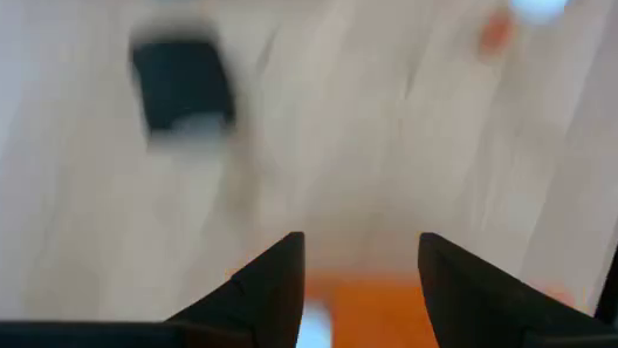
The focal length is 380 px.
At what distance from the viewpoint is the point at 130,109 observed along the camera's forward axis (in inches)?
9.31

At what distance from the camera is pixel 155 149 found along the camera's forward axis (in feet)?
0.770

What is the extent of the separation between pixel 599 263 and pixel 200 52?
261 mm

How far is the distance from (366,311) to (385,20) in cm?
17.5

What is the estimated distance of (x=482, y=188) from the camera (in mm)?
225

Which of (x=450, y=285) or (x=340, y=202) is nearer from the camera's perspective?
(x=450, y=285)

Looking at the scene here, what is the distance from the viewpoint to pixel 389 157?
0.750 ft

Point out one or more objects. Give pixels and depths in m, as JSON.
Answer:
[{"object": "orange basket", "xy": [373, 319], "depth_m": 0.221}]

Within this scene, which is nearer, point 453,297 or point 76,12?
point 453,297

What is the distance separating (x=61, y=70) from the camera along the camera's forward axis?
0.785 feet

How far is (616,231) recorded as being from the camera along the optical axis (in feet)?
0.714

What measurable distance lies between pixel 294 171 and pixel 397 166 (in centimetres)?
6.2

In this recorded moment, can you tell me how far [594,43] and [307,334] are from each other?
0.231 meters

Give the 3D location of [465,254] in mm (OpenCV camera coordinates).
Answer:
(37, 19, 88)

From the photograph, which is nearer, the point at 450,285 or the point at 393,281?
the point at 450,285

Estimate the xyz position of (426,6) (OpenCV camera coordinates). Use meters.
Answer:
(0.071, -0.101, 0.227)

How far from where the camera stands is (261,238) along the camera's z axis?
230mm

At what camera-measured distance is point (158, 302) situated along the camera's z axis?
0.762 feet
